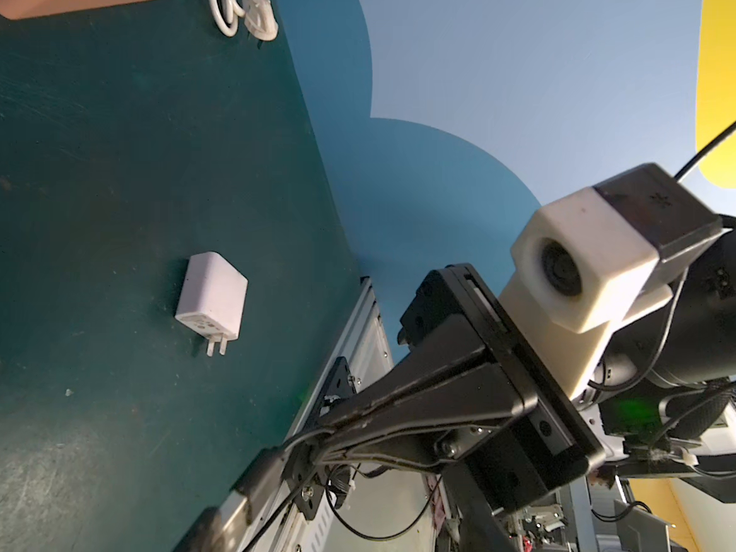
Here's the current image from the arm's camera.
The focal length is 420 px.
Input: Estimate how far from the lens the point at (206, 306) is.
(A) 43.1 centimeters (B) 30.5 centimeters
Output: (B)
Input: Checking: how far is the point at (536, 374) from my camera right now?
(A) 19.2 centimeters (B) 13.3 centimeters
Output: (A)
Input: Please report the distance between the lens and the point at (325, 88).
(A) 60.2 centimeters (B) 110.1 centimeters (C) 201.5 centimeters
Output: (A)
Input: I'd like to know the distance between the point at (378, 537) and the point at (206, 306).
(A) 77.1 centimeters (B) 29.3 centimeters (C) 47.6 centimeters (D) 18.1 centimeters
Output: (C)
